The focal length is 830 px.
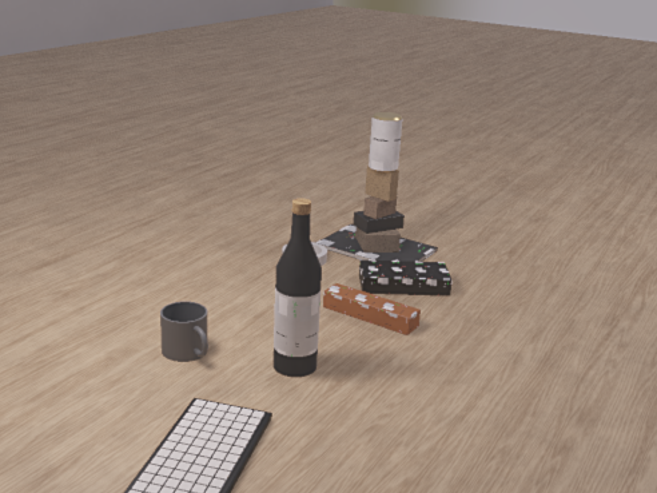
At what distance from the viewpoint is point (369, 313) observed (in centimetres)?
159.0

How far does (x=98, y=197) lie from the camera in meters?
2.17

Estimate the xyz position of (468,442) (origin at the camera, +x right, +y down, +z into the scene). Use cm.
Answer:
(21.0, 29.6, 125.4)

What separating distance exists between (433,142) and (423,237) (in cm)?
90.0

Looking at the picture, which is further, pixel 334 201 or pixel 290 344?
pixel 334 201

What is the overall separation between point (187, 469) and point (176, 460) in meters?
0.03

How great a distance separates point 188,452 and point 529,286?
2.990 feet

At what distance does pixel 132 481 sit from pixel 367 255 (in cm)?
89.8

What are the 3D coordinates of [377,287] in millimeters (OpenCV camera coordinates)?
(100, 85, 1712)

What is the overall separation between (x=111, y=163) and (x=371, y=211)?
3.111ft

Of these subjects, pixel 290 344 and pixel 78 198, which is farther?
pixel 78 198

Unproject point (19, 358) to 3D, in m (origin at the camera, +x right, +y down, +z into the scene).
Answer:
(-0.528, 0.192, 1.406)

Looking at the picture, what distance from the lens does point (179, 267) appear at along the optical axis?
5.863 feet

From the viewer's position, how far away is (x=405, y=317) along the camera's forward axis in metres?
1.55

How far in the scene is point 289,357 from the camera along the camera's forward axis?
138.6 centimetres

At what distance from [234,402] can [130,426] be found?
0.17 metres

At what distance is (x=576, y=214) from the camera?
2.24 m

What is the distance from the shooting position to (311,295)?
4.428 feet

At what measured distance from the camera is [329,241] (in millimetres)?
1947

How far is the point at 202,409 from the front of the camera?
1.27m
